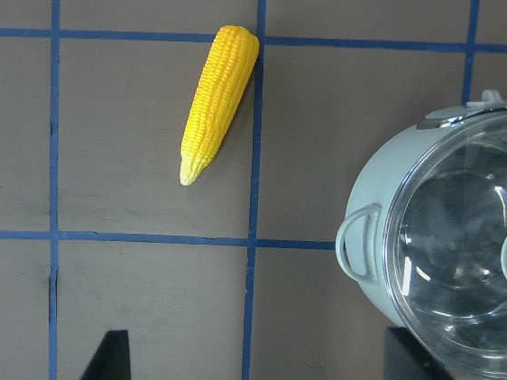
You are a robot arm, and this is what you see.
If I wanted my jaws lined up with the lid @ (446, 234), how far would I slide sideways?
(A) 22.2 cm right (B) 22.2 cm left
(A)
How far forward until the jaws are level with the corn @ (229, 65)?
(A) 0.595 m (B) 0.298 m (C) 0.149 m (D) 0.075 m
(B)
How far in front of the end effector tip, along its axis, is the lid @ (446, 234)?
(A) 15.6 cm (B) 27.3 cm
(B)
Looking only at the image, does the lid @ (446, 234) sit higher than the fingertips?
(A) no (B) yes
(B)
